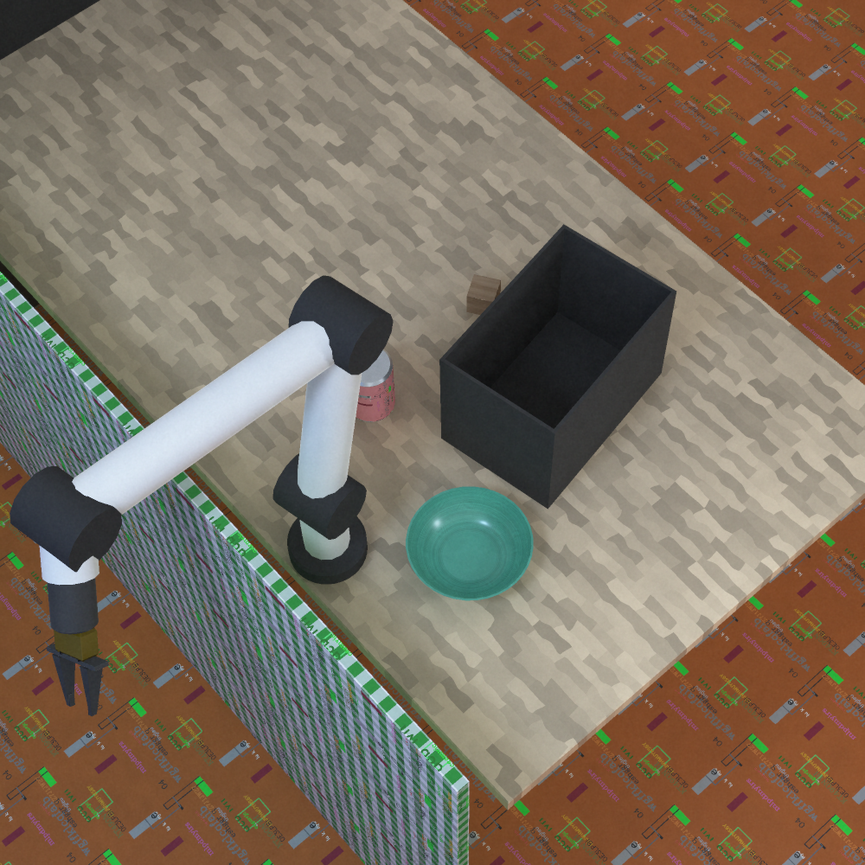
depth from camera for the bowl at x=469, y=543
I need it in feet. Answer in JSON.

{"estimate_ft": 8.1}

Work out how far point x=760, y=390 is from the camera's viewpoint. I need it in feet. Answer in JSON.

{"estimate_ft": 8.5}

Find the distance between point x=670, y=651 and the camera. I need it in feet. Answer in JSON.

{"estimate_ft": 7.8}

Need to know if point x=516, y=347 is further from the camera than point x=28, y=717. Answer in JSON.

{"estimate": false}

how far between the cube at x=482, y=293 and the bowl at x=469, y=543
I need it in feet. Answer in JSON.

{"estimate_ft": 1.4}

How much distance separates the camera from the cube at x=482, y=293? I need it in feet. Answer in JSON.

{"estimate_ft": 8.7}

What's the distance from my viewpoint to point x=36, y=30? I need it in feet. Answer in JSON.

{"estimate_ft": 9.8}

